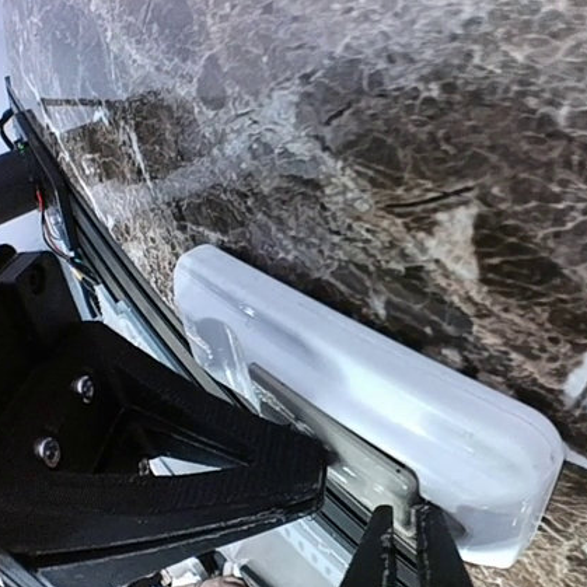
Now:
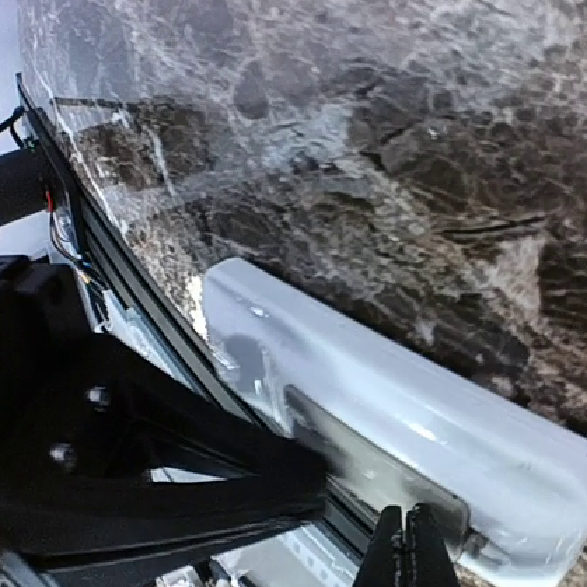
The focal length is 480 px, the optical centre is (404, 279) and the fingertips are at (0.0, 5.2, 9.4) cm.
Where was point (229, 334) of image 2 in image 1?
[200, 318]
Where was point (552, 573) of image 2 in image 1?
[512, 545]
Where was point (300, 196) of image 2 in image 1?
[259, 181]
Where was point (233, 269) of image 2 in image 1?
[203, 255]
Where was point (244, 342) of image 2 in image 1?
[213, 325]
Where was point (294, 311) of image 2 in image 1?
[259, 293]
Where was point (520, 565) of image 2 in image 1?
[479, 537]
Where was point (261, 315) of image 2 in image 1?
[228, 298]
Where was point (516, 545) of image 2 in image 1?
[472, 517]
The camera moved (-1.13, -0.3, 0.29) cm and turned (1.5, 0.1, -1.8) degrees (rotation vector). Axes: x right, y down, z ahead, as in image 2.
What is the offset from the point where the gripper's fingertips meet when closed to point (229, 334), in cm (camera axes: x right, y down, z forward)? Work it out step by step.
In image 1: (200, 318)
Lens distortion: too large to triangulate
Estimated depth ≈ 13.4 cm
Right of the camera ≈ -5.1 cm
Down from the camera ≈ 1.6 cm
Offset = (right, down, depth) − fingertips = (-5.1, 1.6, 13.4) − (0.0, 5.2, 9.4) = (-5.1, -3.6, 4.0) cm
Between the fingers? no
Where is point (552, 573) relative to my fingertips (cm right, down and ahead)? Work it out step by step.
In image 1: (512, 545)
Lens distortion: too large to triangulate
Estimated depth ≈ 8.4 cm
Right of the camera ≈ 3.1 cm
Down from the camera ≈ 6.1 cm
Offset = (right, down, depth) − fingertips = (3.1, 6.1, 8.4) − (0.0, 5.2, 9.4) = (3.1, 0.9, -1.0) cm
Between the fingers? maybe
